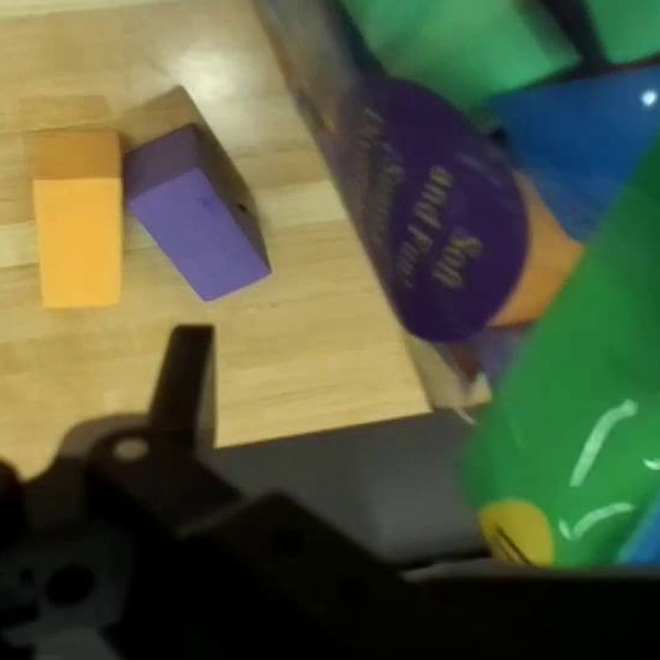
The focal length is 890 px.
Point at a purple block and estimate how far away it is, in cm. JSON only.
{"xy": [186, 203], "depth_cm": 40.0}
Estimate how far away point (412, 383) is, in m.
0.554
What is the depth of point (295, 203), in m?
0.456
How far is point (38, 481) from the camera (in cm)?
11.4
